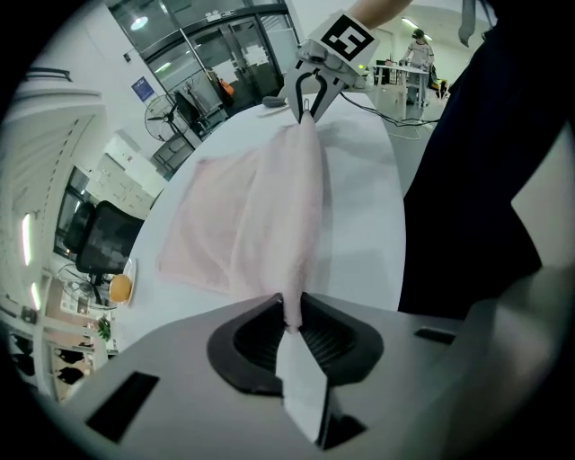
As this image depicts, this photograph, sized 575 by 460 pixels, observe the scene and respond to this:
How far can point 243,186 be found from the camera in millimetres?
234

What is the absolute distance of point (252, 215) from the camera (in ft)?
0.614

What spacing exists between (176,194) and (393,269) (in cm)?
50.9

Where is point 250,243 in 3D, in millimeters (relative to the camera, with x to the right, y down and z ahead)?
(-48, 19, 166)

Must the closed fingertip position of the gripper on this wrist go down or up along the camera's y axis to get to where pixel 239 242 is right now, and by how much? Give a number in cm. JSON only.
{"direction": "up", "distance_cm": 3.6}

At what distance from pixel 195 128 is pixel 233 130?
3.028 m

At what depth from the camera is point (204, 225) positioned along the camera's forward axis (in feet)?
0.730

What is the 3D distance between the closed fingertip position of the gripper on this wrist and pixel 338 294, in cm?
4.6

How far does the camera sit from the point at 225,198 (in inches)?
9.25

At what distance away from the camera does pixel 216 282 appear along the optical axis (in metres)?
0.167

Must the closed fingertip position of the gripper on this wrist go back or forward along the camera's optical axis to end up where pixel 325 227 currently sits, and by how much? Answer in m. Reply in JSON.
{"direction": "forward", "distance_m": 0.048}

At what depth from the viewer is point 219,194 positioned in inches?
9.70

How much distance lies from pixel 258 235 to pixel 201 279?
4.55 inches

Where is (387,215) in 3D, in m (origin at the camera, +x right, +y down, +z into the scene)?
(0.120, -0.017, 0.142)

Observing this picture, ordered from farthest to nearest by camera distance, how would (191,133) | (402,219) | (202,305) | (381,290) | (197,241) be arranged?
(191,133)
(197,241)
(202,305)
(402,219)
(381,290)

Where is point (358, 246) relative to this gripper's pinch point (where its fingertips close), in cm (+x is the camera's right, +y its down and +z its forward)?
(6.9, -3.4, 2.8)

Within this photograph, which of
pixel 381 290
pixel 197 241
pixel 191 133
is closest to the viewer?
pixel 381 290

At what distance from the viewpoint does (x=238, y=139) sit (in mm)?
349

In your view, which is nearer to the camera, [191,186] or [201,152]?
[191,186]

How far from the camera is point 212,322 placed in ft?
0.194

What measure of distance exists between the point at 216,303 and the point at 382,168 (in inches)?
11.99

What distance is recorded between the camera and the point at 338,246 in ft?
0.475

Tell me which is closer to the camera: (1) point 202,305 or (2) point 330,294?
(2) point 330,294

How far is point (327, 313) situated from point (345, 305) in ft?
0.050

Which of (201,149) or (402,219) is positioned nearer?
(402,219)

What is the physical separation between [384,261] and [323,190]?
0.386ft

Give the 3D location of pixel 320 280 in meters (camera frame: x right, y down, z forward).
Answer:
(0.034, 0.054, 0.135)
